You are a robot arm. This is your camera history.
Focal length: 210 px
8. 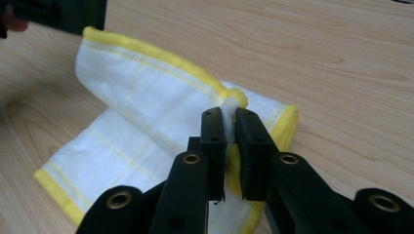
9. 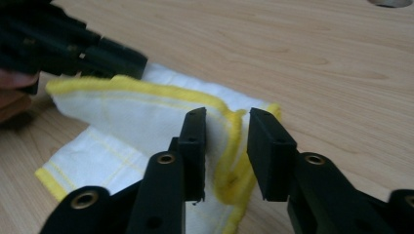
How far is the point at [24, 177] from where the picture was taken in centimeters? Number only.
16.9
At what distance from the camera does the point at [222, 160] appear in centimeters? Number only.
11.0
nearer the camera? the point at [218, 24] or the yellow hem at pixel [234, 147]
yellow hem at pixel [234, 147]
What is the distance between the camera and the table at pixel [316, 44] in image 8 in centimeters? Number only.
22.3
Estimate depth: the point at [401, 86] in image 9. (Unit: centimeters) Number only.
18.3
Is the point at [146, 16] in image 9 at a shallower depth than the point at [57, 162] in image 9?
no
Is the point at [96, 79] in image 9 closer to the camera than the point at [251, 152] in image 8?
no
